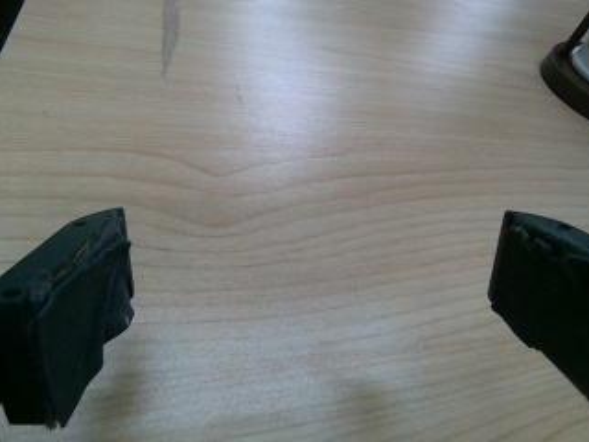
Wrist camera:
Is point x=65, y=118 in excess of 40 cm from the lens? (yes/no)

no

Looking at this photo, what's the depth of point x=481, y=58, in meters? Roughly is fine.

roughly 0.28 m

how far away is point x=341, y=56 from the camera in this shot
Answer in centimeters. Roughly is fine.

roughly 24 cm

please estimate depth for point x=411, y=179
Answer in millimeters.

roughly 180 mm

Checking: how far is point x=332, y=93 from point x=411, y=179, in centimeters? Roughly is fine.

roughly 7 cm

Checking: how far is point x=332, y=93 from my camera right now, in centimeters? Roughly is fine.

roughly 21 cm

